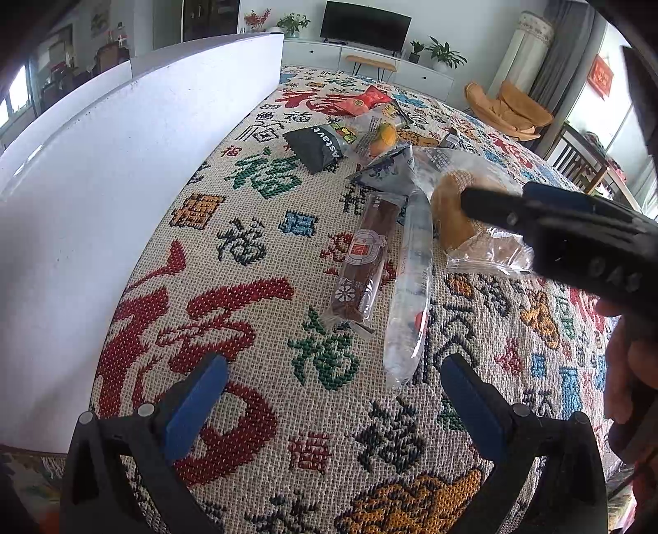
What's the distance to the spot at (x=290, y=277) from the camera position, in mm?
The depth is 140 mm.
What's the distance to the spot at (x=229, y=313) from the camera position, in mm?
The depth is 123 mm.
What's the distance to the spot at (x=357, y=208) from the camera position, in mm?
The depth is 179 mm.
